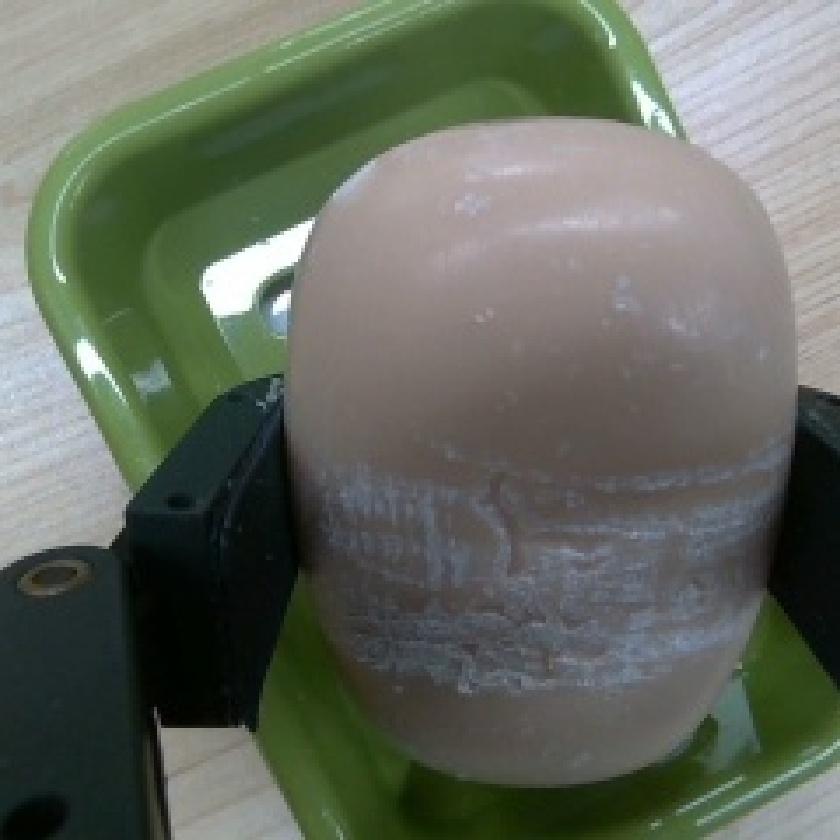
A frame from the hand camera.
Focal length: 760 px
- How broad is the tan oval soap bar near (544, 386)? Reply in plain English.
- Looks like 4.9 centimetres.
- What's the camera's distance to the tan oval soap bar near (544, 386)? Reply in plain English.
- Estimated at 6.4 centimetres.
